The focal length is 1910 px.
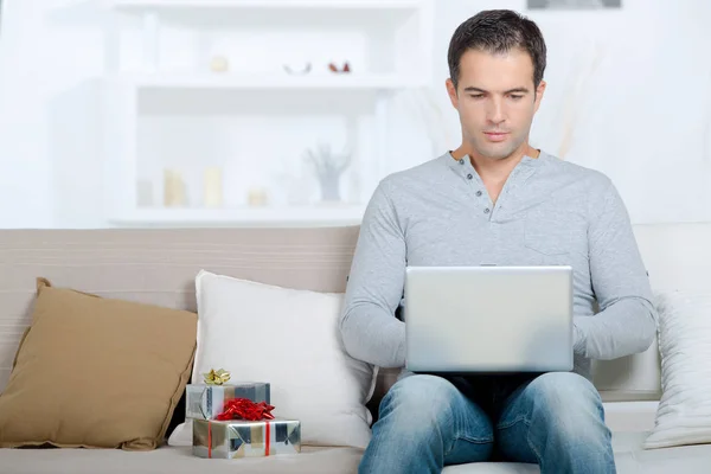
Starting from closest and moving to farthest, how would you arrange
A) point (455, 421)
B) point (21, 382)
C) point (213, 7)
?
point (455, 421) → point (21, 382) → point (213, 7)

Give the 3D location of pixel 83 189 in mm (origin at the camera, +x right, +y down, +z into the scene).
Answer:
(-1080, -191, 7593)

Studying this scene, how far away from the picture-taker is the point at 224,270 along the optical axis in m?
3.90

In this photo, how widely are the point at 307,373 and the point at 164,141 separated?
4.13 meters

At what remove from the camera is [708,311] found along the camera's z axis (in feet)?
11.9

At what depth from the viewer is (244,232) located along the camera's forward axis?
13.0 feet

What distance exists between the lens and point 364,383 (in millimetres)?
3650

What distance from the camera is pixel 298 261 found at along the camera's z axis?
12.8 ft

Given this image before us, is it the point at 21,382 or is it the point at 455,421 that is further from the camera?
the point at 21,382

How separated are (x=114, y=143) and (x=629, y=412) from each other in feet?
11.9

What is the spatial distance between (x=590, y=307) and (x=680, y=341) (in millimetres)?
216

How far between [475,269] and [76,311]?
1148 mm

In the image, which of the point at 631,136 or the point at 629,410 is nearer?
the point at 629,410

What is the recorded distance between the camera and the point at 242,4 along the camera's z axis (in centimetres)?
712

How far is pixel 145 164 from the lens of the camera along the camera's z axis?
7.57 metres

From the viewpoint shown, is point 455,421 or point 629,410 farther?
point 629,410

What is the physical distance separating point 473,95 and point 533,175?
213mm

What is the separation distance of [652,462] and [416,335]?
58 cm

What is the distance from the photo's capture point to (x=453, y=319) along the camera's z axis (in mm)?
2743

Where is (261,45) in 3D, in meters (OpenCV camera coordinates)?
(-0.38, -0.77, 7.72)

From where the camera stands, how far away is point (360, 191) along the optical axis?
751 centimetres

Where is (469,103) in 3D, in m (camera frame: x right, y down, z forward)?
(0.21, -0.24, 3.50)

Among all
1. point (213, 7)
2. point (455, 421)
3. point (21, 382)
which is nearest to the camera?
point (455, 421)
